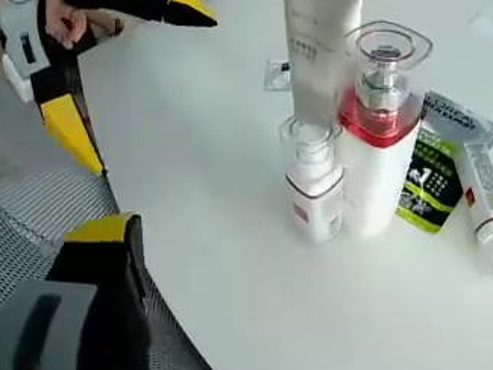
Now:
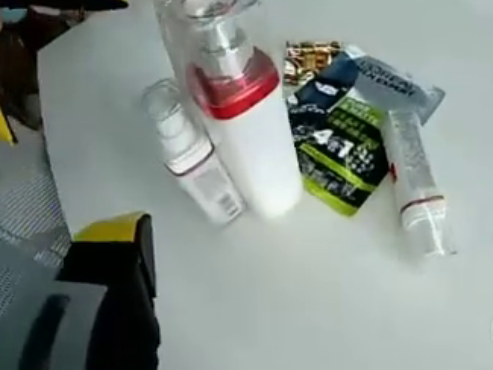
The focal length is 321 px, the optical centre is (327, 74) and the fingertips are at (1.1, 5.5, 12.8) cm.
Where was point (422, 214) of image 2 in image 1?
out of view
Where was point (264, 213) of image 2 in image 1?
[362, 232]
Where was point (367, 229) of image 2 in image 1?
[447, 245]
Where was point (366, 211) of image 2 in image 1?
[446, 229]
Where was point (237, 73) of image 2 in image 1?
[394, 108]
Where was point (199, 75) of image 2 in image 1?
[359, 106]
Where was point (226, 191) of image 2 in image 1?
[338, 213]
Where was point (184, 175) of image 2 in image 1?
[317, 198]
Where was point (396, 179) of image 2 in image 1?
[474, 201]
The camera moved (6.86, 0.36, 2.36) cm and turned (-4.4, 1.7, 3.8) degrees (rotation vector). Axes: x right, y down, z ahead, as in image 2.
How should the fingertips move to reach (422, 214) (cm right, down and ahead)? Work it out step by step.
Same point in image 1: out of view, so can't triangulate
Depth by eye ≈ 18.1 cm
Right of the camera ≈ 6.0 cm
Down from the camera ≈ 8.8 cm
From the fingertips = (right, down, depth) - fingertips = (6.0, 8.8, 18.1) - (1.1, 5.5, 12.8) = (4.9, 3.3, 5.3) cm
Would the fingertips close on that exact spot? no
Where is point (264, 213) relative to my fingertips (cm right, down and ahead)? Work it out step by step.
Same point in image 1: (362, 232)
Lens distortion: too large to triangulate
Depth by eye ≈ 19.9 cm
Right of the camera ≈ -4.2 cm
Down from the camera ≈ 9.4 cm
From the fingertips = (right, down, depth) - fingertips = (-4.2, 9.4, 19.9) - (1.1, 5.5, 12.8) = (-5.3, 3.9, 7.1) cm
Would the fingertips close on that exact spot? no
